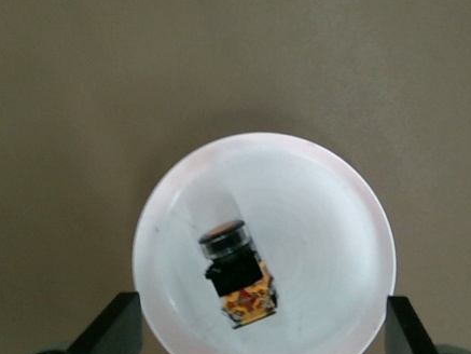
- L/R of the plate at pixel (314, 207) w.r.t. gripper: right
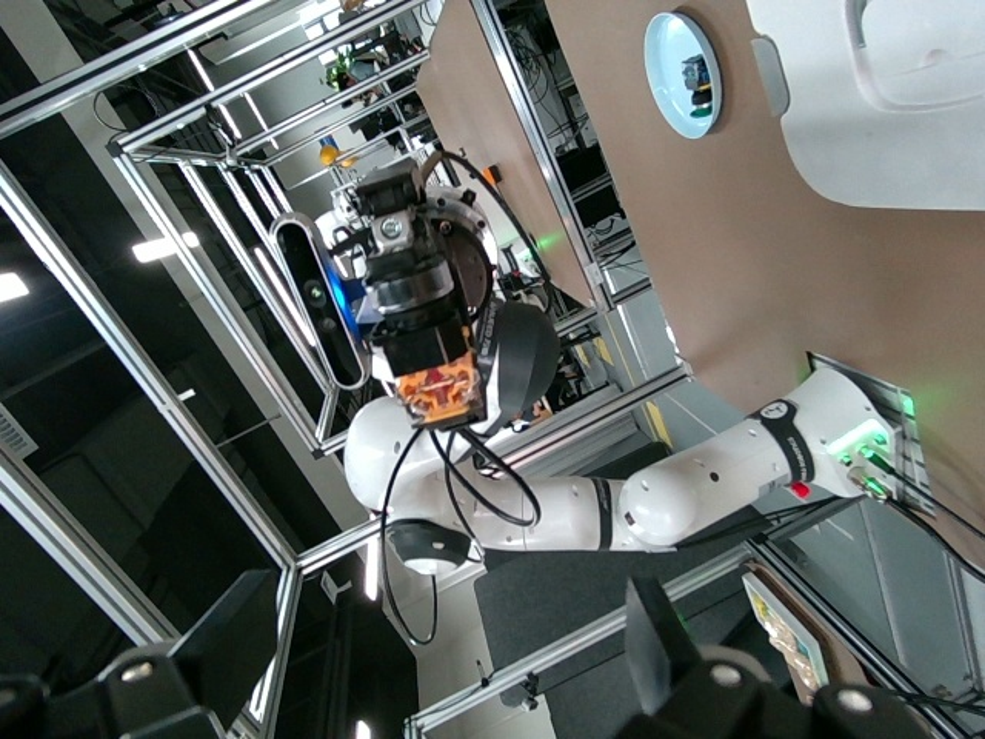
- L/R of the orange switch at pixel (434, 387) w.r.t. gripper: left
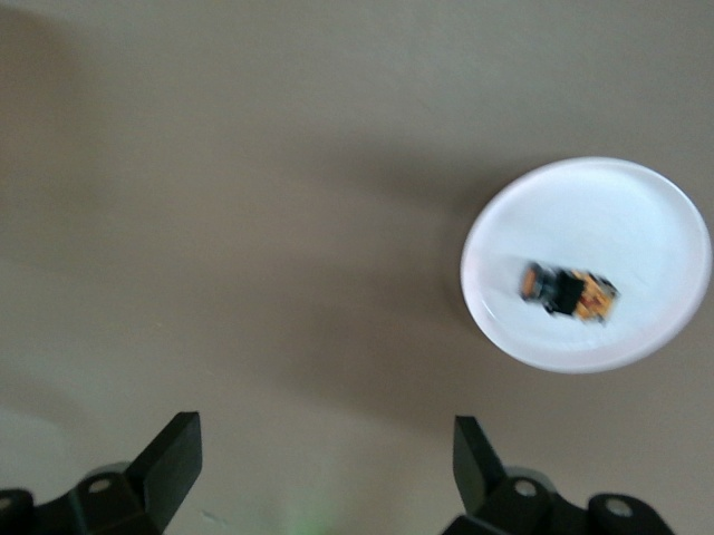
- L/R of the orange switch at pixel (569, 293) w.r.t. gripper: right
